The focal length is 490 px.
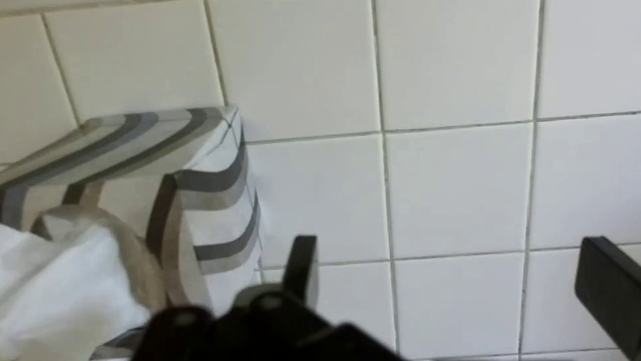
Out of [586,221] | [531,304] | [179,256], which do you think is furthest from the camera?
[531,304]

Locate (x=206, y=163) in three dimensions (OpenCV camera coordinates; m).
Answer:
(-0.063, -0.009, 0.277)

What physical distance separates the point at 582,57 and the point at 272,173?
0.237 m

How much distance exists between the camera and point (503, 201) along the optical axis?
14.73 inches

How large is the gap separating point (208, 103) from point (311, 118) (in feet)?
0.247

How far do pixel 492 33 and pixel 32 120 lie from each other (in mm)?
336

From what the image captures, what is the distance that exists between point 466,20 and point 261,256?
24.2 centimetres

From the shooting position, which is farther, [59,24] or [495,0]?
[59,24]

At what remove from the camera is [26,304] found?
0.780 ft

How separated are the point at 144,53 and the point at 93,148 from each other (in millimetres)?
88

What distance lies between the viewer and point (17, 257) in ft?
0.799

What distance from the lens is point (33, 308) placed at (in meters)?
0.241

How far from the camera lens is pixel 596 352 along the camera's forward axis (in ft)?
1.401

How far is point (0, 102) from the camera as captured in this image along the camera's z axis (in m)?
0.375

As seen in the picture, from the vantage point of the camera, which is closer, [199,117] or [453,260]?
[199,117]

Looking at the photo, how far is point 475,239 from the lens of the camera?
0.390 metres

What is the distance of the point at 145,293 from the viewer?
10.53 inches

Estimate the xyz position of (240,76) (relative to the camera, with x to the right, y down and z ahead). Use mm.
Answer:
(-56, -73, 353)

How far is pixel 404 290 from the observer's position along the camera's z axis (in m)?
0.415

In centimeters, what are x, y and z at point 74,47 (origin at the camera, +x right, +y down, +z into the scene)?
(-16.9, -9.1, 35.5)

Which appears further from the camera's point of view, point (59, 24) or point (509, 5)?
point (59, 24)

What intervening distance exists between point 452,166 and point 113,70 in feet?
0.836

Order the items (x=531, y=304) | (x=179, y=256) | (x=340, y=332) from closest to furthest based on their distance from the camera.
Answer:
(x=340, y=332) < (x=179, y=256) < (x=531, y=304)
